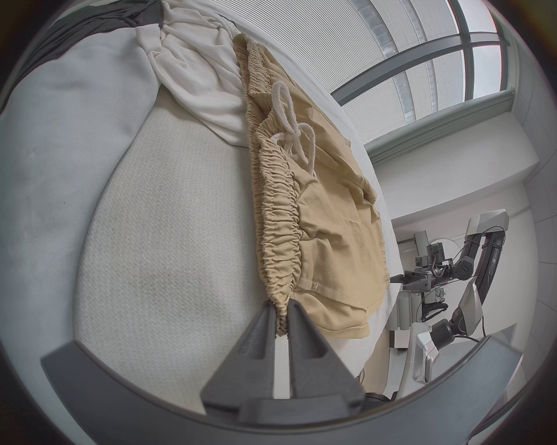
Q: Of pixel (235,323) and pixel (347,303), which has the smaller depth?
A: pixel (235,323)
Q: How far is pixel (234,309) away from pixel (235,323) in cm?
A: 0.9
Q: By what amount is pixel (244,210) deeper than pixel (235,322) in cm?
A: 3.1
